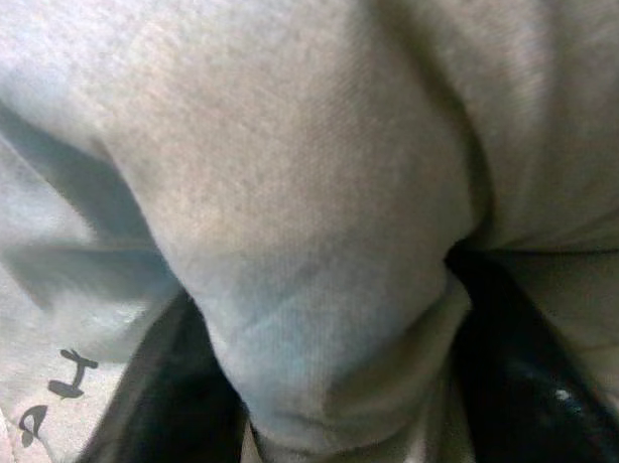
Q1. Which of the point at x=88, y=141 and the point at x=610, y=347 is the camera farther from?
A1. the point at x=610, y=347

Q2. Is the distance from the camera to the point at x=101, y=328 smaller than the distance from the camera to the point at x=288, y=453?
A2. no

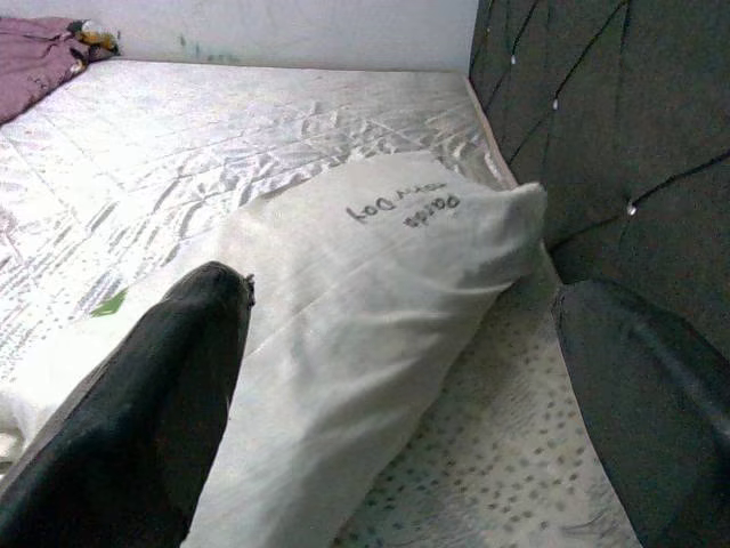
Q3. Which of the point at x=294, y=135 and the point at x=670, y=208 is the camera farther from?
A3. the point at x=294, y=135

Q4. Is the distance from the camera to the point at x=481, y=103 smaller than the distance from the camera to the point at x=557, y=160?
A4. no

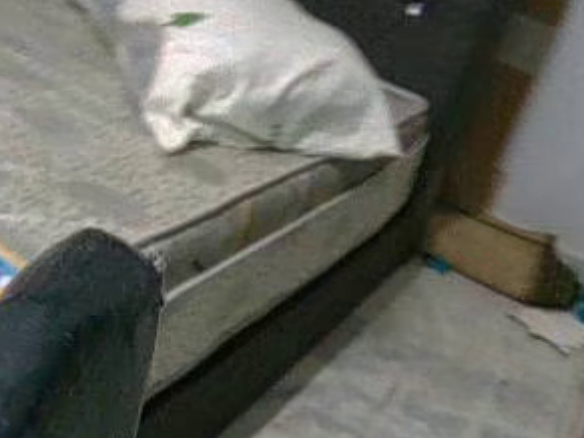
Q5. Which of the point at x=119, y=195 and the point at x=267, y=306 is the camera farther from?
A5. the point at x=267, y=306

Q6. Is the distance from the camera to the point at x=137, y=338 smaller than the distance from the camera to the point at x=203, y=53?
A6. yes

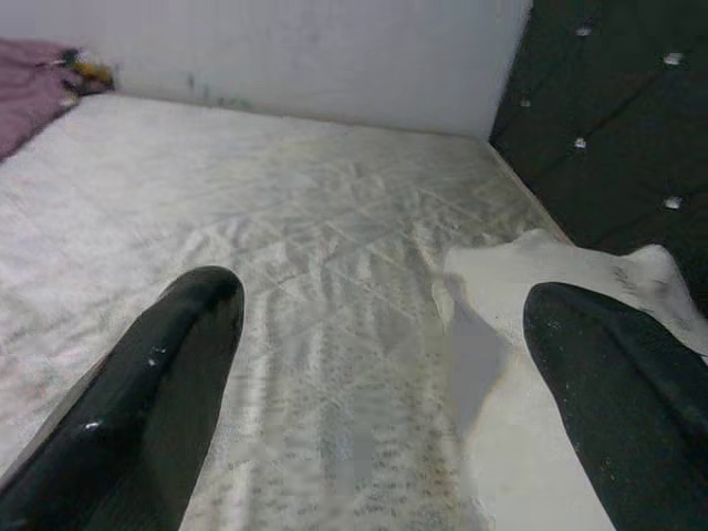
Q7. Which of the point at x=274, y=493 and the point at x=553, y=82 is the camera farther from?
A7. the point at x=553, y=82

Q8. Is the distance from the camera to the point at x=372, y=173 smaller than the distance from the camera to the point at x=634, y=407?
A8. no

